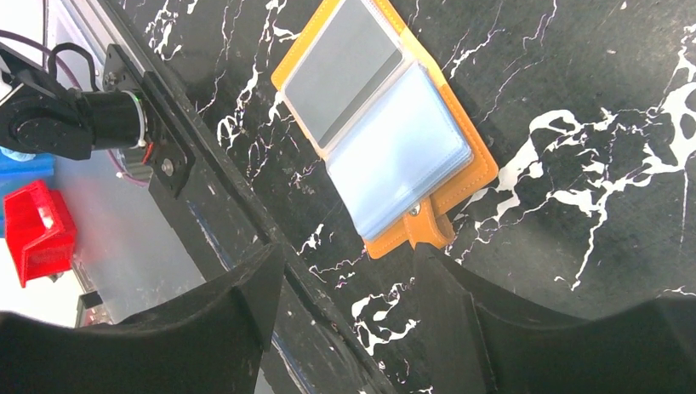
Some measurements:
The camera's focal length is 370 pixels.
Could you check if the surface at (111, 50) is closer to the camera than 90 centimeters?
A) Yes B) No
A
